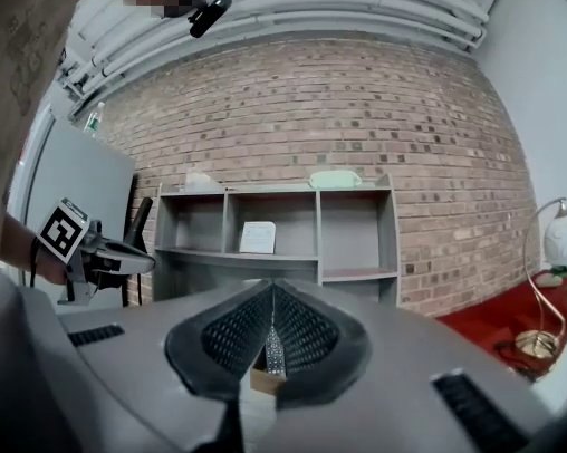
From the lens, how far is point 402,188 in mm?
634

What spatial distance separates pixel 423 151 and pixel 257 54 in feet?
3.85

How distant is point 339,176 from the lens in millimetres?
539

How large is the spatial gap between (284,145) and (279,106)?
0.24 m

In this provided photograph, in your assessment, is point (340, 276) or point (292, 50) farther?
point (292, 50)

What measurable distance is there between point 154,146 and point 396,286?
4.452ft

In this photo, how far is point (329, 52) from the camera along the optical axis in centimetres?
70.8

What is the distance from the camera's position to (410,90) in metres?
0.64

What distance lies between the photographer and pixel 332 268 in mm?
640

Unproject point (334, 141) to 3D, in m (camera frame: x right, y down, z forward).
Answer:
(0.233, -0.374, 0.674)

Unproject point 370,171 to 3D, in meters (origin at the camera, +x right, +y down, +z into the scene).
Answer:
(0.374, -0.226, 0.653)

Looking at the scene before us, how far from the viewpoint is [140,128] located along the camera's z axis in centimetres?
81.1

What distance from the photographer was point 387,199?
0.53 metres

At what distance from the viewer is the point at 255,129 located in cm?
71.7

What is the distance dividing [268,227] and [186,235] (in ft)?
1.29

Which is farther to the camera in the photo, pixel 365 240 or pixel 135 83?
pixel 135 83

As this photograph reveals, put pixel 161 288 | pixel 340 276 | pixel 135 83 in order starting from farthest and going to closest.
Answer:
1. pixel 135 83
2. pixel 161 288
3. pixel 340 276

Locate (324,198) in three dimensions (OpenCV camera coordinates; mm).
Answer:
(153, -104, 614)

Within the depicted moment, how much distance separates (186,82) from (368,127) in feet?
4.02

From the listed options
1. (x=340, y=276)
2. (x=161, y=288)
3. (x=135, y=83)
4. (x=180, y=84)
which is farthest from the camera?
(x=135, y=83)

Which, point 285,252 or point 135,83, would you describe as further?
point 135,83

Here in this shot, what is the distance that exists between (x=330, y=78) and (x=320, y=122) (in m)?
0.33

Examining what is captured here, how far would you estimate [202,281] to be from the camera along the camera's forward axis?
26.67 inches
